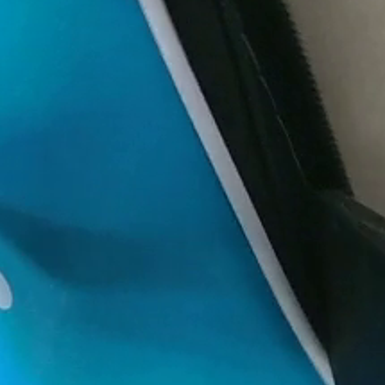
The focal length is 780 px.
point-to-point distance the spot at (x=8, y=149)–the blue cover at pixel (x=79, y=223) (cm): 2.0
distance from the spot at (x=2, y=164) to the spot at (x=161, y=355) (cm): 5.1
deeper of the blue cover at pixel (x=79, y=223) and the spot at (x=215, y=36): blue cover at pixel (x=79, y=223)
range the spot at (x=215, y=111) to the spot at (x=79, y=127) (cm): 2.6
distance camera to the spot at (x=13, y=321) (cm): 16.7
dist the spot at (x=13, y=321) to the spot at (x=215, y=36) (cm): 7.7
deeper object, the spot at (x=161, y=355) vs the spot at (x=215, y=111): spot at (x=161, y=355)
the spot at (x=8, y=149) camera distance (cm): 14.8
